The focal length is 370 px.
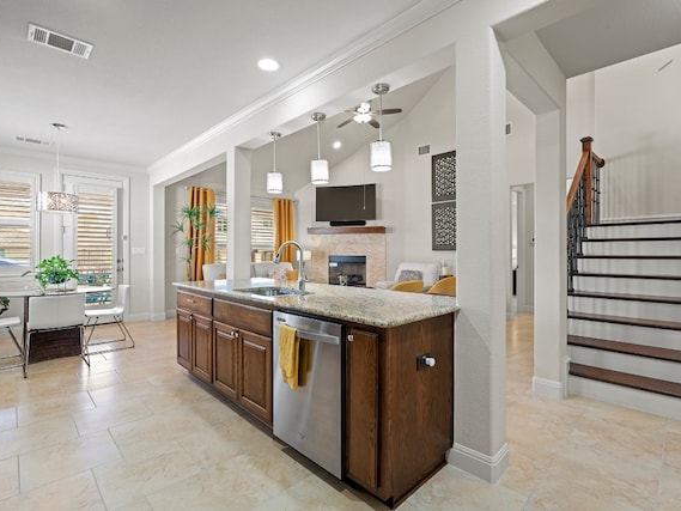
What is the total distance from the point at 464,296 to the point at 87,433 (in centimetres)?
254

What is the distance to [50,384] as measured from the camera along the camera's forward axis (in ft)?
11.1

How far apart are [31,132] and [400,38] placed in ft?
15.6

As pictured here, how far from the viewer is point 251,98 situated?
365 cm

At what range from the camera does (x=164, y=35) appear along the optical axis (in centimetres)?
261

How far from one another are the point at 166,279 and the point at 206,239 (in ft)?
3.29

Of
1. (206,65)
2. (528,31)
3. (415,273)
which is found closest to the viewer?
(528,31)

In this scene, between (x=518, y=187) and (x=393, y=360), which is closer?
(x=393, y=360)

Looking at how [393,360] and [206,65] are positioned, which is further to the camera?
[206,65]

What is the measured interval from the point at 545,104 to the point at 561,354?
6.54 feet

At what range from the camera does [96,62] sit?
2975 mm

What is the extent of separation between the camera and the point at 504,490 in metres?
1.84

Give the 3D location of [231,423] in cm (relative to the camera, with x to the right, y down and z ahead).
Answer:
(-76, 117, 261)

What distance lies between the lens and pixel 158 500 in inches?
70.3

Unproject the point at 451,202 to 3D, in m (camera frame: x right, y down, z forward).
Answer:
(2.08, -0.98, 6.93)

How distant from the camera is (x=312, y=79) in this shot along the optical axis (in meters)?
3.07

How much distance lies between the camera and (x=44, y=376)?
363 centimetres

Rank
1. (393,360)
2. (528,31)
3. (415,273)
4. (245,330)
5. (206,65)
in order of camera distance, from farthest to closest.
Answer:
(415,273) → (206,65) → (245,330) → (528,31) → (393,360)

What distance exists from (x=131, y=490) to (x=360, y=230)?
6.52 meters

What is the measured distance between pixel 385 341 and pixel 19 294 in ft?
13.1

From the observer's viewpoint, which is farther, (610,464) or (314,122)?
(314,122)

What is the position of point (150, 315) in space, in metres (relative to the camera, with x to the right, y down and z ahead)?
(-3.34, 1.05, 6.60)

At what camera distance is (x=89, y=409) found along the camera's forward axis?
283cm
